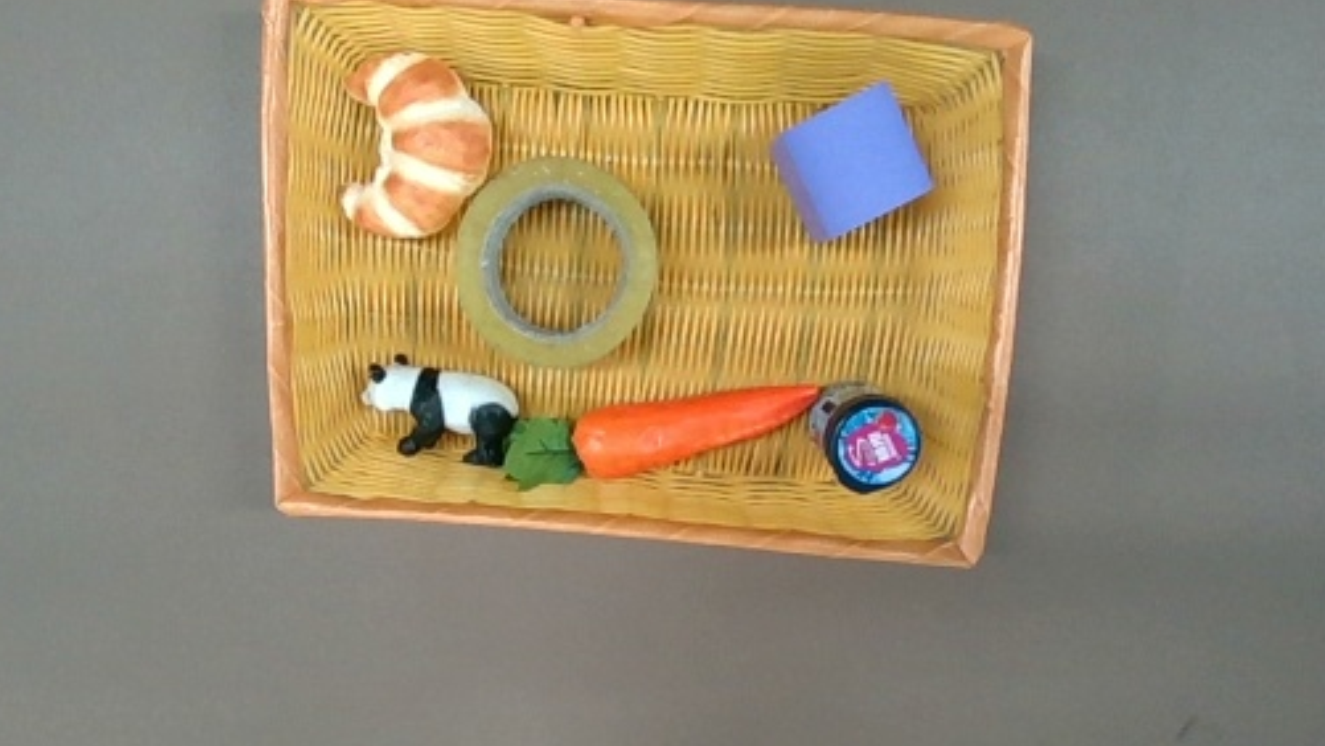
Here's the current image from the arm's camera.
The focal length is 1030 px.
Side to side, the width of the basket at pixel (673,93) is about 27.8 cm.
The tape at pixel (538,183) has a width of 11.1 cm.
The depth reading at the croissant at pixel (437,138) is 54.5 cm.
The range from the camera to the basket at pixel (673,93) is 58.2 cm.
